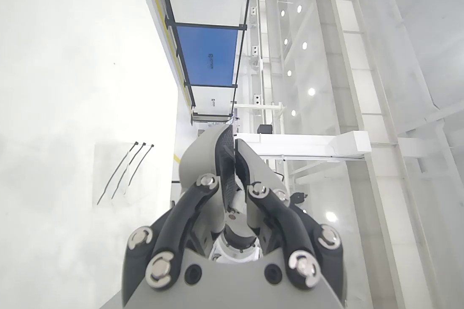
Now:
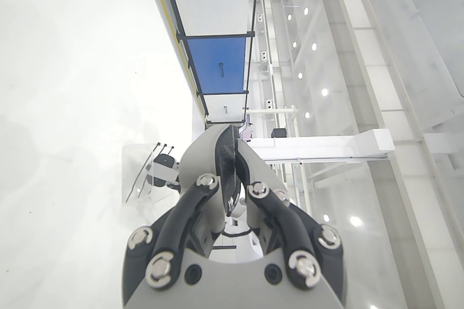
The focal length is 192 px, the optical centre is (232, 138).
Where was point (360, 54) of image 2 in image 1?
[347, 57]
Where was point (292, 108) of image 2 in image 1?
[279, 105]
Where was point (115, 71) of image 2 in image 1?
[90, 62]
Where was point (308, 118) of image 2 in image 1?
[294, 116]
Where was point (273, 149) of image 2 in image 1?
[258, 144]
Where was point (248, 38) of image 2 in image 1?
[240, 31]
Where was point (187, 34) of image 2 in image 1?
[176, 20]
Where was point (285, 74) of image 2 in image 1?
[275, 70]
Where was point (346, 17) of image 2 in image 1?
[337, 19]
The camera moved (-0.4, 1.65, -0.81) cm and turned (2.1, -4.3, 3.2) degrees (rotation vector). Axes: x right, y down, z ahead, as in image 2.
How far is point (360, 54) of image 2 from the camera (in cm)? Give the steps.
Match in image 1: (347, 57)
Lens distortion: small
Without the rotation = (347, 57) rotated by (-2.1, 4.3, -3.2) degrees = (361, 55)
Disparity in x = 361 - 360 = 1 px, too small to triangulate
Estimated depth ≈ 308.1 cm
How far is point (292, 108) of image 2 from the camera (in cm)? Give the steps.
Match in image 1: (279, 105)
Lens distortion: small
Without the rotation = (279, 105) rotated by (-2.1, 4.3, -3.2) degrees = (292, 109)
Disparity in y = 109 - 108 = 1 px, too small to triangulate
Estimated depth ≈ 556.7 cm
